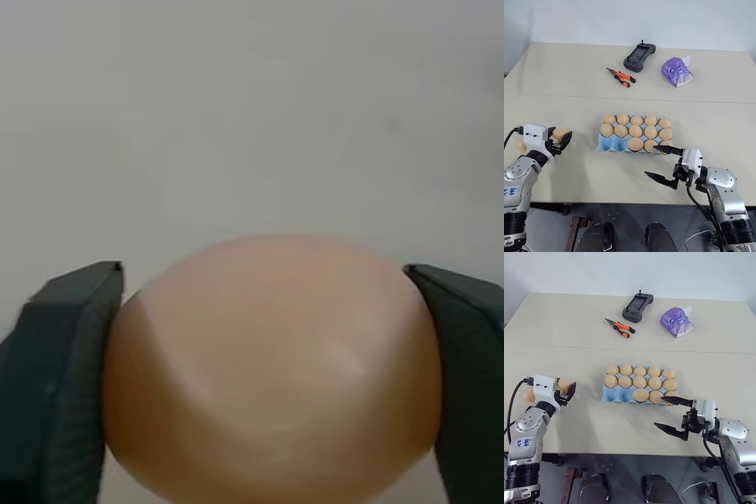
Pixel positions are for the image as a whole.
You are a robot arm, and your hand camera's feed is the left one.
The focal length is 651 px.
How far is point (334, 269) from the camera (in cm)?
8.7
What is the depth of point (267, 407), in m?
0.076
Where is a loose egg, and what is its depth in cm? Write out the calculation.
Location: (269, 374)
Edges: (103, 381), (440, 381)
Size in pixels = 440 - 103 = 337 px
Real size ~ 4.3 cm
Distance from the camera = focal length * real size / size in pixels = 651 * 4.3 / 337 = 8.3 cm
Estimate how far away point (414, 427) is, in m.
0.081
